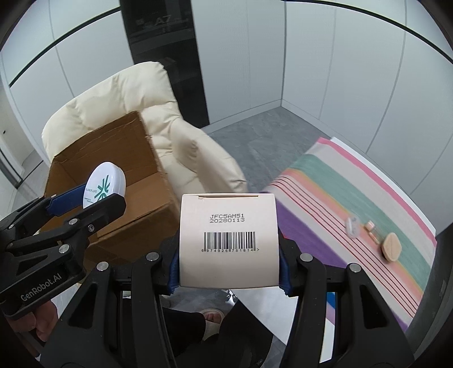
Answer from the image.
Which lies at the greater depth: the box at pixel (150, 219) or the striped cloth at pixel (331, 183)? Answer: The striped cloth.
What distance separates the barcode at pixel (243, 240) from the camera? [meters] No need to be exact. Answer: ~0.08 m.
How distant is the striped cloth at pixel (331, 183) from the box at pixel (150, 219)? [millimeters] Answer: ~417 mm.
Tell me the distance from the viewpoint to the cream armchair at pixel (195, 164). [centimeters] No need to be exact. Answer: ~46 cm.
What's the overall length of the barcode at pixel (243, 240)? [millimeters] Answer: ~25 mm.
